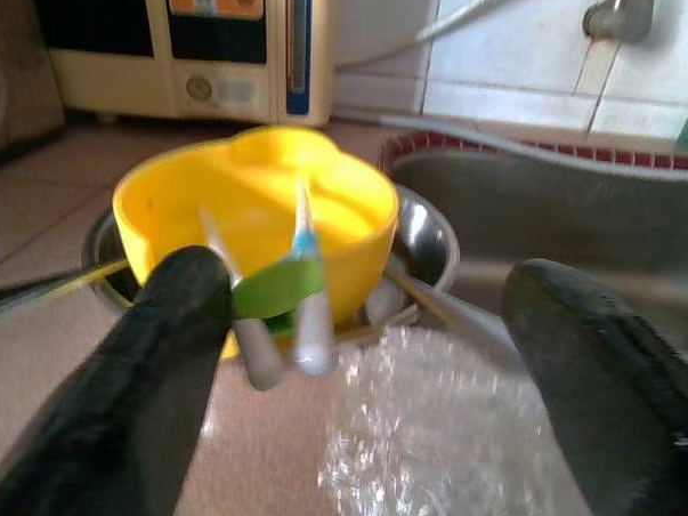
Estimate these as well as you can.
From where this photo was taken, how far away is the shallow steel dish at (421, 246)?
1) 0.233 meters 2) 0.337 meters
1
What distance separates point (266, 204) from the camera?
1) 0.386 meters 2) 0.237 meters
2
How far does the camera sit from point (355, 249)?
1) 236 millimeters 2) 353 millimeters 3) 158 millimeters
3
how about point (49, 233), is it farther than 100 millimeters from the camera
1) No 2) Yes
2
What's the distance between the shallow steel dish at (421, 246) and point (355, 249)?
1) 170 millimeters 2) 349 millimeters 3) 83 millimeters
3
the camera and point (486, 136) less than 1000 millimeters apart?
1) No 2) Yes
2
